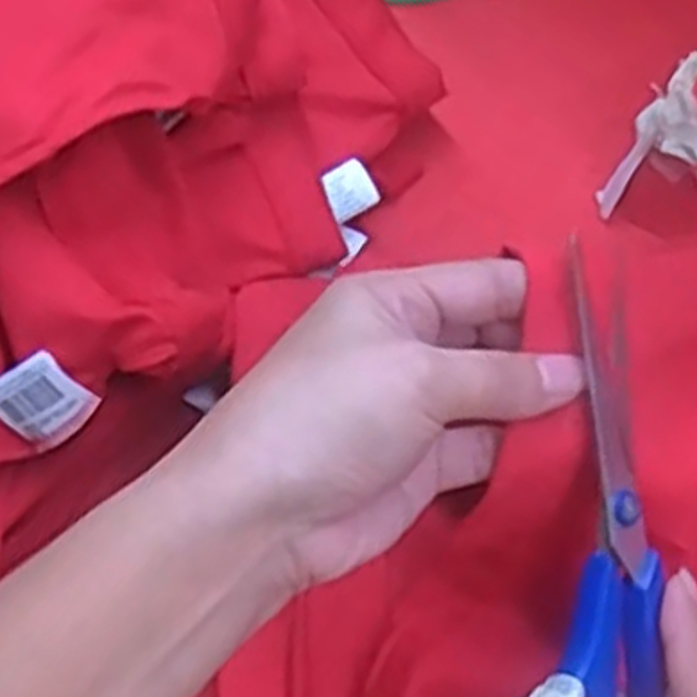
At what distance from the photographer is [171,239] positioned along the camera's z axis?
0.453 metres

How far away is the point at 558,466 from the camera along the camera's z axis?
1.138 feet

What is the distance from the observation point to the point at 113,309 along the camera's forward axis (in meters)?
0.424

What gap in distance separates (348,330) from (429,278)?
3.3 cm

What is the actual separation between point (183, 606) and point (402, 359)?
8.3 cm

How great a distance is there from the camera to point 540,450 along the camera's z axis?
13.61 inches

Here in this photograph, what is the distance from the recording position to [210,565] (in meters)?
0.300

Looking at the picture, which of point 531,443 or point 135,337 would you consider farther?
point 135,337

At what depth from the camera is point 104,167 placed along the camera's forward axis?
0.434m

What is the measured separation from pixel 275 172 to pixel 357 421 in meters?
0.218

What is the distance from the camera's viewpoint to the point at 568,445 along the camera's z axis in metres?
0.343

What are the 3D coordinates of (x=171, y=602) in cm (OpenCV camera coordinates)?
(-4.4, 6.3, 29.8)

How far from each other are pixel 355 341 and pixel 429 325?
0.033m

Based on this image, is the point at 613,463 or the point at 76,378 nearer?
the point at 613,463

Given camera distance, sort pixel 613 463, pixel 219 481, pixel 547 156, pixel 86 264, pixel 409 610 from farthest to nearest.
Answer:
pixel 547 156
pixel 86 264
pixel 409 610
pixel 613 463
pixel 219 481

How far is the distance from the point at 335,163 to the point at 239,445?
0.237 metres

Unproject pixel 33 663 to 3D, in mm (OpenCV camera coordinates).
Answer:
(-76, 76, 293)

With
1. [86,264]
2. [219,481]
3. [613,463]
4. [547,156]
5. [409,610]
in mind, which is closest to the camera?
[219,481]

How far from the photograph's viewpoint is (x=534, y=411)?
1.094 ft

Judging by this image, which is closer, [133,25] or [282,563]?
[282,563]

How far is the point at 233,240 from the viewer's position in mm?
476

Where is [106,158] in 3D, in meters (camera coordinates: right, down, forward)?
(-0.087, -0.069, 0.433)

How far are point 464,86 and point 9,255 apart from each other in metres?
0.267
